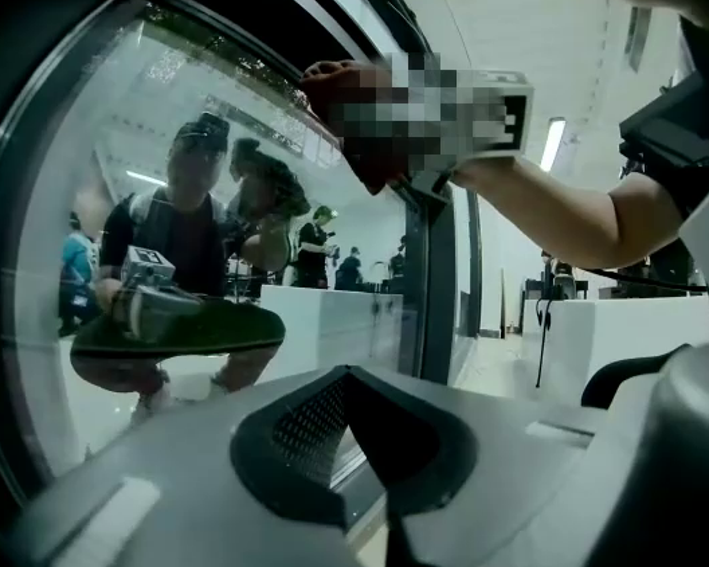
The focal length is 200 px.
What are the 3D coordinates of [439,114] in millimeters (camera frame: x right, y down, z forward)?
(70, -135, 126)

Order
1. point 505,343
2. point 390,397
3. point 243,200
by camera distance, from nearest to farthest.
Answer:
point 390,397
point 243,200
point 505,343

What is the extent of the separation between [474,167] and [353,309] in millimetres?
370

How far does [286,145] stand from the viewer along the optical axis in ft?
1.01

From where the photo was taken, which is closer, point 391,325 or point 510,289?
point 391,325

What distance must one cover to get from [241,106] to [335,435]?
1.415 feet

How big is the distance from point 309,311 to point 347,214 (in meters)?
0.23

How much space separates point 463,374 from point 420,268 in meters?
0.96

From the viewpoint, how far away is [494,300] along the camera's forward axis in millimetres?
2501

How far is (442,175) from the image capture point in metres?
0.20

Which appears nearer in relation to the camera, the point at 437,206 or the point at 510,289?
the point at 437,206

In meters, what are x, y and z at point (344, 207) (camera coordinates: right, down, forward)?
(-0.022, -0.170, 0.434)

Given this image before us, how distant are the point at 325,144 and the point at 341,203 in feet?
0.44

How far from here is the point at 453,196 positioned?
2.213 ft

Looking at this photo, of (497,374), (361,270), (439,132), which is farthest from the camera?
(497,374)

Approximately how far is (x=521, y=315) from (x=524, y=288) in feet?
1.26

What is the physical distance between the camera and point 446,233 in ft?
2.23

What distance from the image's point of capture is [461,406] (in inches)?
2.57

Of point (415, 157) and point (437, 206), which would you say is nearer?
point (415, 157)

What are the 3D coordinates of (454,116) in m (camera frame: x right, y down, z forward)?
(0.080, -0.131, 0.121)

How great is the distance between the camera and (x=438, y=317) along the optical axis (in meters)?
0.68

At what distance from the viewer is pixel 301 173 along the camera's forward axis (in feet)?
1.12

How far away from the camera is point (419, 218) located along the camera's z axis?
27.09 inches
